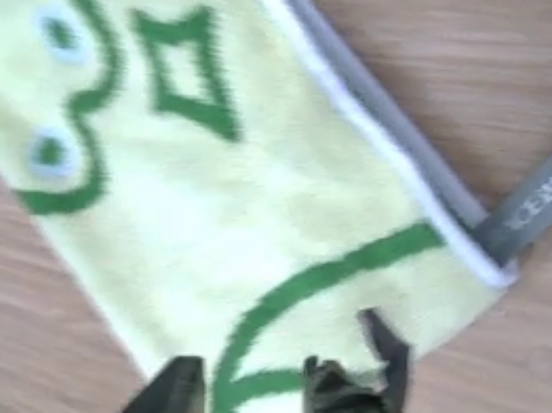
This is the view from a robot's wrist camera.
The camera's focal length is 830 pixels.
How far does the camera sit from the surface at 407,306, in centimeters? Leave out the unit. 22.6
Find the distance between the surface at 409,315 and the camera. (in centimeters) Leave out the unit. 22.7
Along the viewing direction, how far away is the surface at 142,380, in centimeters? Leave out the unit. 31.8
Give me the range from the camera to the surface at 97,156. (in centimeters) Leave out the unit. 27.3
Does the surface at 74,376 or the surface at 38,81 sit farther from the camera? surface at 74,376
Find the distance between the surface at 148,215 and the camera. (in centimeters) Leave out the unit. 26.7
